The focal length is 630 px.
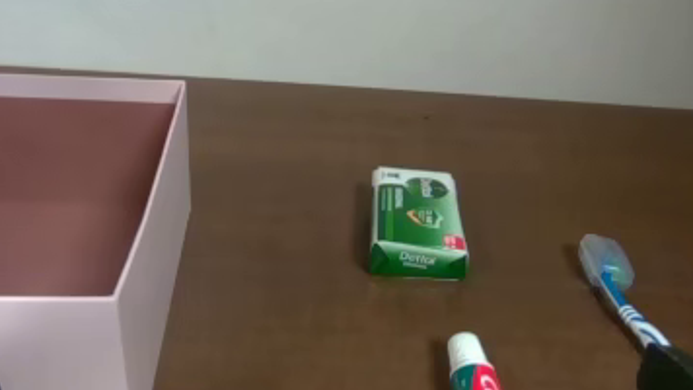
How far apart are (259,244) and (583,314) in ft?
0.64

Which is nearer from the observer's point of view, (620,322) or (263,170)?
(620,322)

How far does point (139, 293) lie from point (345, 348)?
12.2 centimetres

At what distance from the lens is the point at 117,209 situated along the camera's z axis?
41.1 cm

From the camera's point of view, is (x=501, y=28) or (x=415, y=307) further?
(x=501, y=28)

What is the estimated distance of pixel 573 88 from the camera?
25.26 inches

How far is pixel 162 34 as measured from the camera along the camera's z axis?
1.936 feet

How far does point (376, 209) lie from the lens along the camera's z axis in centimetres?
39.7

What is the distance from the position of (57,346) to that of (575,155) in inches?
17.63

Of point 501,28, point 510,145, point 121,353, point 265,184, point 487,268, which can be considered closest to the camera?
point 121,353

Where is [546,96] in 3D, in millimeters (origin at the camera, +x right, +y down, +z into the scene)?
(200, -100, 645)

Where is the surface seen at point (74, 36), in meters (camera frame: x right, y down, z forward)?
(-0.263, -0.153, 0.586)

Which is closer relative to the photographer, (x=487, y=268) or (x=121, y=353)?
(x=121, y=353)

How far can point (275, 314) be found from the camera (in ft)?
1.14

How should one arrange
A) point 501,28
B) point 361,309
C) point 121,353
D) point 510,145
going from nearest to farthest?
point 121,353
point 361,309
point 510,145
point 501,28

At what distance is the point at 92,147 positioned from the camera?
38.7 cm

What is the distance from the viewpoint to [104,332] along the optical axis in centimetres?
21.8

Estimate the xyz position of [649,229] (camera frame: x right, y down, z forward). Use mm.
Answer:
(211, 23, 458)

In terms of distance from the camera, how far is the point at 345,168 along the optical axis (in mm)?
489

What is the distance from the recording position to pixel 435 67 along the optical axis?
62.1cm

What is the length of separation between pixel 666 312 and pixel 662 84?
342mm

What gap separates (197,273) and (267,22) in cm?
30.5

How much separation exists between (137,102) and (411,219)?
0.18m
